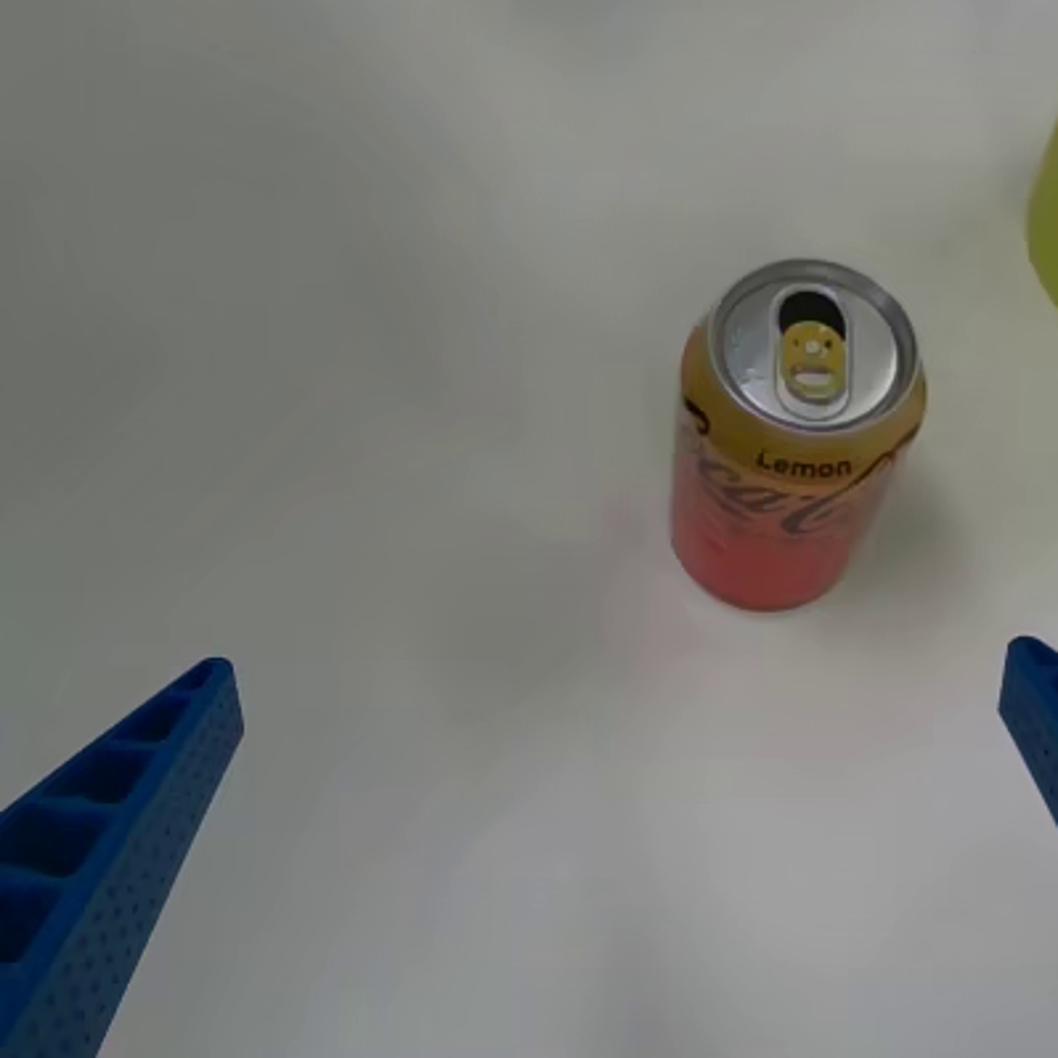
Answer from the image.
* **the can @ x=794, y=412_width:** 5.9 cm.
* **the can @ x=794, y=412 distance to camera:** 26.0 cm.
